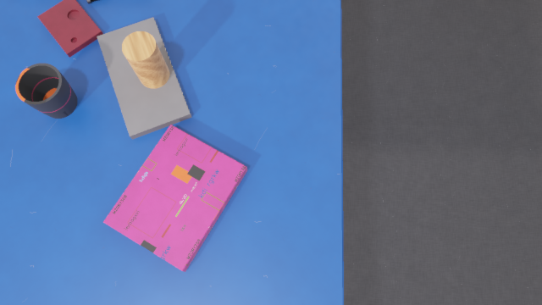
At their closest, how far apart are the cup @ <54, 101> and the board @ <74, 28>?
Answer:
4 centimeters
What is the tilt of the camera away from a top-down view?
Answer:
18 deg
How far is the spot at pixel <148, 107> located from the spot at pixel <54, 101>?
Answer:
11 centimeters
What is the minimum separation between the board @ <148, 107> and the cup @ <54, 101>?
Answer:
5 centimeters
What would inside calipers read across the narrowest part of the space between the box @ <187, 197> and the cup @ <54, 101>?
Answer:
12 centimeters
